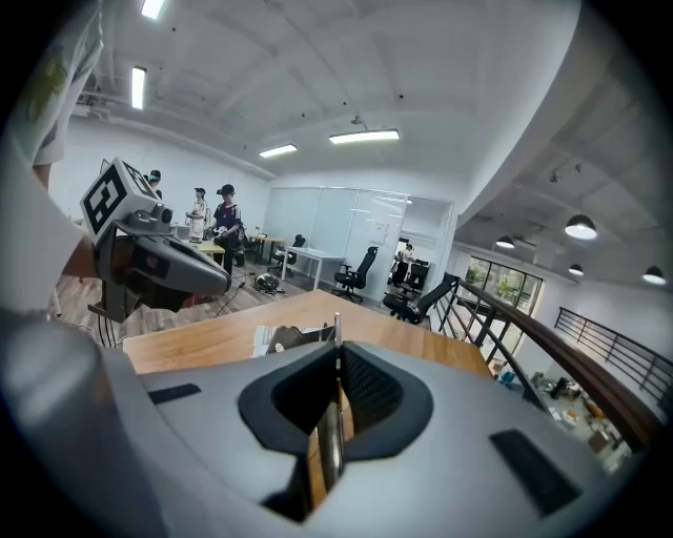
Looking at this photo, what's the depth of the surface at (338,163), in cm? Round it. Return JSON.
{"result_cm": 359}

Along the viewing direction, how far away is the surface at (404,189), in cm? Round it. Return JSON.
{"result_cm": 295}

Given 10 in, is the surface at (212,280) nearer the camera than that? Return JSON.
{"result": true}

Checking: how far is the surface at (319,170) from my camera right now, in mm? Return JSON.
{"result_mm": 3833}

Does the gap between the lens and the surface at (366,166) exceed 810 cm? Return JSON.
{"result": false}

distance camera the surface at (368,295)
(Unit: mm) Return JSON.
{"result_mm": 3357}

